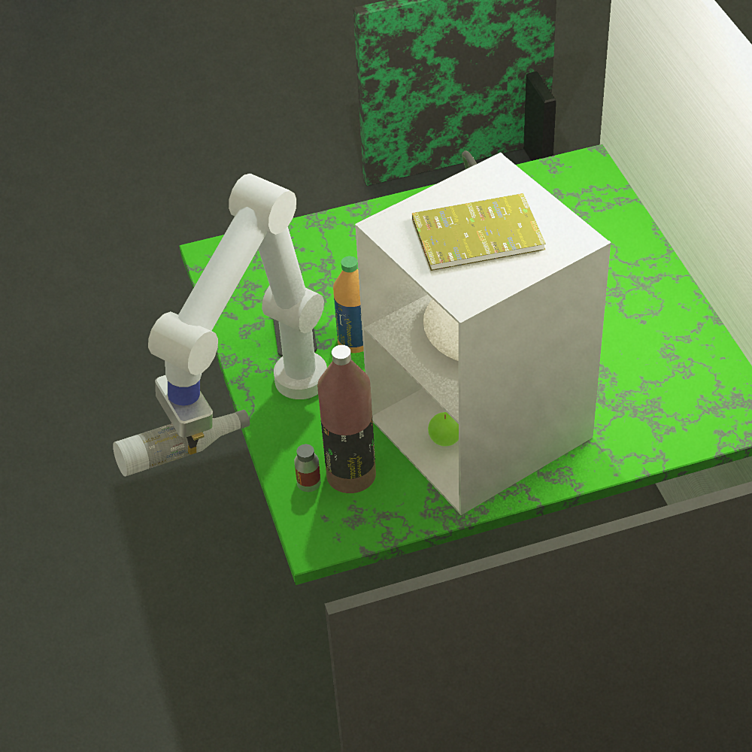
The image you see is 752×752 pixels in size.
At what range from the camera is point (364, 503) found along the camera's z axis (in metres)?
2.73

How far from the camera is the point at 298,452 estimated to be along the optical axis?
270.5cm

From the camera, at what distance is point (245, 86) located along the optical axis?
468.9cm

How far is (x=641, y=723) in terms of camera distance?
2728 millimetres

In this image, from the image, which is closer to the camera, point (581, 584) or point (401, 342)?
point (581, 584)

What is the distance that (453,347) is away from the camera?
2641 mm

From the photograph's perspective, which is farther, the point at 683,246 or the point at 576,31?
the point at 576,31

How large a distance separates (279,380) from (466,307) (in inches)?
23.95

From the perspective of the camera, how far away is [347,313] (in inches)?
114.41

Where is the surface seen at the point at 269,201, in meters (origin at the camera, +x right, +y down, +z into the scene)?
(-0.171, -0.280, 2.523)

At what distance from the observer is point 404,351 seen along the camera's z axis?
2651mm

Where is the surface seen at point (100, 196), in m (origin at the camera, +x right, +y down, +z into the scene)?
(-0.765, -0.498, 4.368)

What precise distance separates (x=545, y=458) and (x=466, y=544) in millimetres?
780

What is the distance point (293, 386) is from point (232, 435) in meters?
0.90

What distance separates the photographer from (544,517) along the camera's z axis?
354.3 centimetres

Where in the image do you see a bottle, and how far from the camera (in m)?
[307,468], 2.711 m

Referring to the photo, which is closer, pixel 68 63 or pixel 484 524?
pixel 484 524

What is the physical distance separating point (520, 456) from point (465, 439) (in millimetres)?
174
